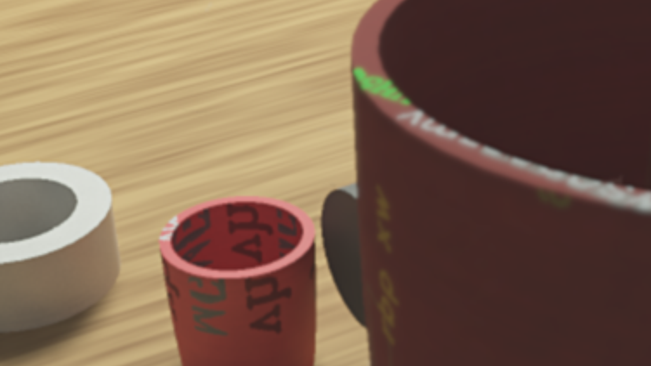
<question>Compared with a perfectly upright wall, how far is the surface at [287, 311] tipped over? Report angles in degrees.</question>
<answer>2 degrees</answer>
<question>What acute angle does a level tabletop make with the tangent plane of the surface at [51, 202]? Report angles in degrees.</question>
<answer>90 degrees</answer>
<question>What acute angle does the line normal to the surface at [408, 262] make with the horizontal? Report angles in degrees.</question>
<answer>1 degree</answer>
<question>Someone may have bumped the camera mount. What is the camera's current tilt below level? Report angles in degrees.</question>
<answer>29 degrees</answer>
